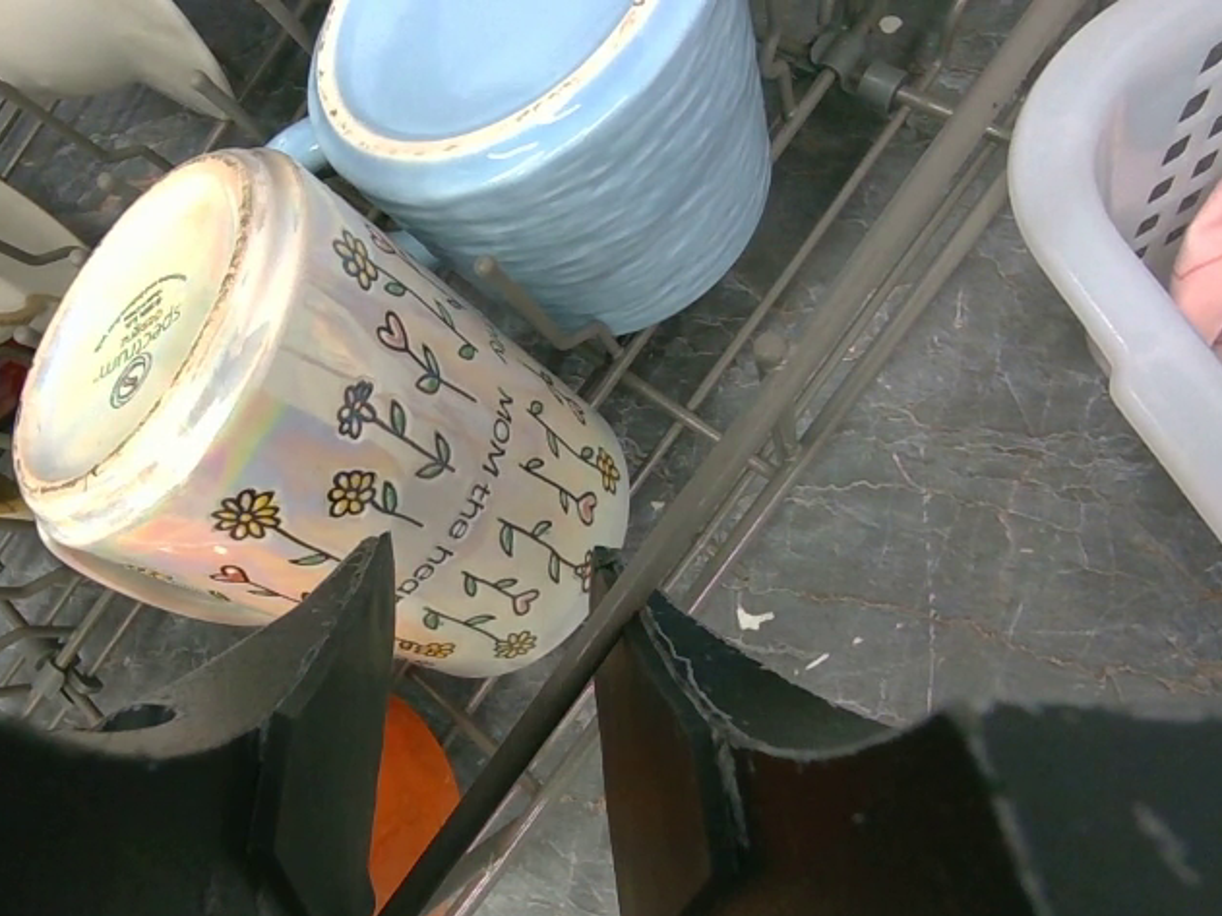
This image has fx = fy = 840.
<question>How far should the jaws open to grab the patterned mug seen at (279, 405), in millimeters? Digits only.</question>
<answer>81</answer>
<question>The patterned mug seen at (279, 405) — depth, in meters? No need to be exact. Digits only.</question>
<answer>0.14</answer>
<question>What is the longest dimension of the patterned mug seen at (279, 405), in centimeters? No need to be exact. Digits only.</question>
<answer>14</answer>
